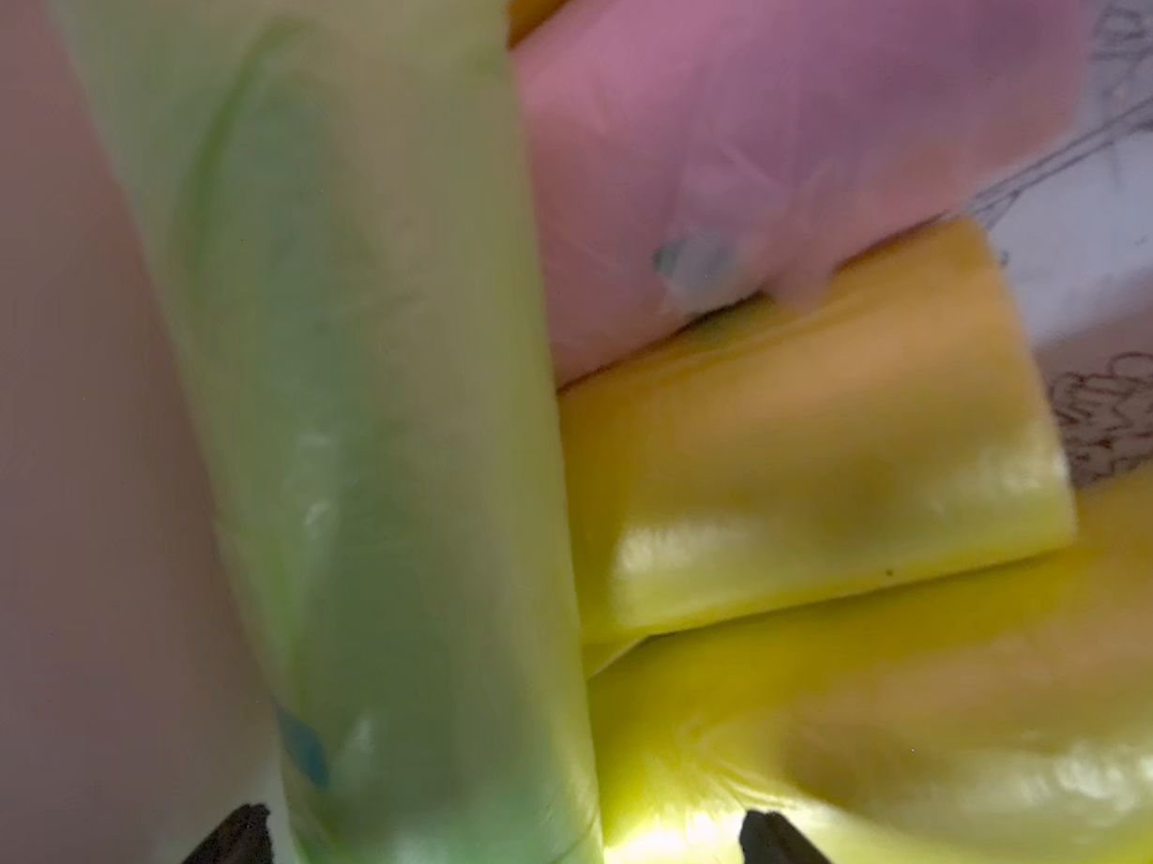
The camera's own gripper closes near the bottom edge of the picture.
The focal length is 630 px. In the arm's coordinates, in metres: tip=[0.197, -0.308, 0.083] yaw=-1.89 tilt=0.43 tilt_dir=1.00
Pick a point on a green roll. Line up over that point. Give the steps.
Green roll: at (382, 484)
Going straight down, the gripper lands at: (511, 847)
Offset right in the image: about -0.012 m
Offset up in the image: about 0.057 m
Image right, in the arm's axes = (cos(yaw), sin(yaw)) = (cos(-1.89), sin(-1.89)) = (-0.314, -0.949)
Image up, in the arm's axes = (-sin(yaw), cos(yaw)) = (0.949, -0.314)
Move = offset right * image right + offset up * image up = -0.012 * (-0.314, -0.949) + 0.057 * (0.949, -0.314) = (0.058, -0.007) m
Goal = tip + move = (0.197, -0.308) + (0.058, -0.007) = (0.255, -0.315) m
Distance to move = sqrt(0.058^2 + (-0.007)^2) = 0.058 m
Lined up to begin with (within 0.02 m)? 0.058 >= 0.02, so no
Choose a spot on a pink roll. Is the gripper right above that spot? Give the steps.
Pink roll: at (762, 134)
Going straight down, the gripper lands at: (511, 847)
Offset right in the image: about 0.022 m
Offset up in the image: about 0.093 m
Image right, in the arm's axes = (cos(yaw), sin(yaw)) = (cos(-1.89), sin(-1.89)) = (-0.314, -0.949)
Image up, in the arm's axes = (-sin(yaw), cos(yaw)) = (0.949, -0.314)
Move = offset right * image right + offset up * image up = 0.022 * (-0.314, -0.949) + 0.093 * (0.949, -0.314) = (0.081, -0.050) m
Goal = tip + move = (0.197, -0.308) + (0.081, -0.050) = (0.278, -0.358) m
Distance to move = sqrt(0.081^2 + (-0.050)^2) = 0.095 m
Lined up (within 0.02 m)? 0.095 >= 0.02, so no
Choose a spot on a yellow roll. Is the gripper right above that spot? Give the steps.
Yellow roll: at (809, 428)
Going straight down, the gripper lands at: (511, 847)
Offset right in the image: about 0.032 m
Offset up in the image: about 0.058 m
Image right, in the arm's axes = (cos(yaw), sin(yaw)) = (cos(-1.89), sin(-1.89)) = (-0.314, -0.949)
Image up, in the arm's axes = (-sin(yaw), cos(yaw)) = (0.949, -0.314)
Move = offset right * image right + offset up * image up = 0.032 * (-0.314, -0.949) + 0.058 * (0.949, -0.314) = (0.045, -0.049) m
Goal = tip + move = (0.197, -0.308) + (0.045, -0.049) = (0.242, -0.357) m
Distance to move = sqrt(0.045^2 + (-0.049)^2) = 0.067 m
Lined up (within 0.02 m)? 0.067 >= 0.02, so no
